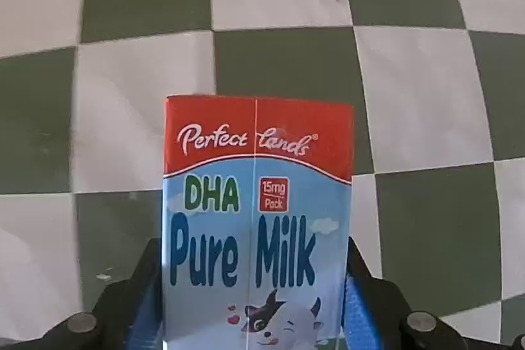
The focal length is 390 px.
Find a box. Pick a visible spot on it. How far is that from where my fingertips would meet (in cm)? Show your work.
Where the fingertips would meet: pixel (248, 247), depth ≈ 13.1 cm
Box: pixel (254, 236), depth ≈ 9.5 cm
Ahead = object depth − fingertip depth = 9.5 − 13.1 = -3.6 cm
Right of the fingertips ≈ 0.2 cm
Down from the fingertips ≈ -1.2 cm
Distance = √(ahead² + right² + down²) = √((-3.6)² + 0.2² + (-1.2)²) = 3.8 cm
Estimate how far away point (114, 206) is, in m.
0.20
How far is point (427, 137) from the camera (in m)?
0.21
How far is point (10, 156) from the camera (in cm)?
20.2
